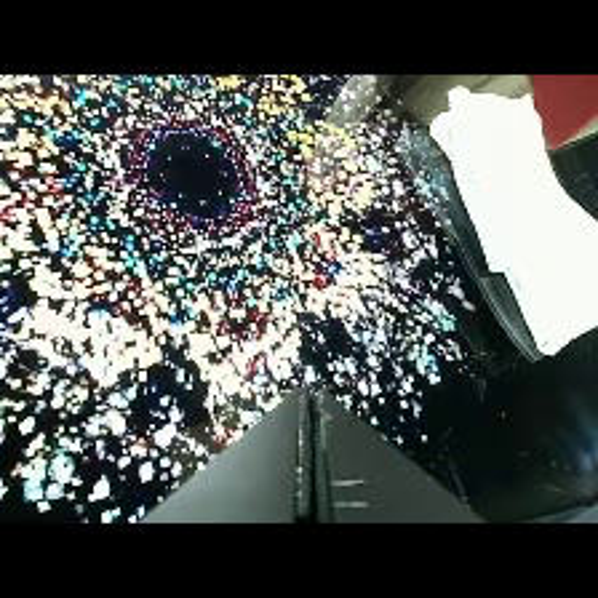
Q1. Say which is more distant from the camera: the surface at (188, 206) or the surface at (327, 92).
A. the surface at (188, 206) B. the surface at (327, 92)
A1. B. the surface at (327, 92)

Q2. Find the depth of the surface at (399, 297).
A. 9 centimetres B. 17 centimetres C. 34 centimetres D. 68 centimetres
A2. D. 68 centimetres

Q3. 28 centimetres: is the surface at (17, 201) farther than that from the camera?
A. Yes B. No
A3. A. Yes

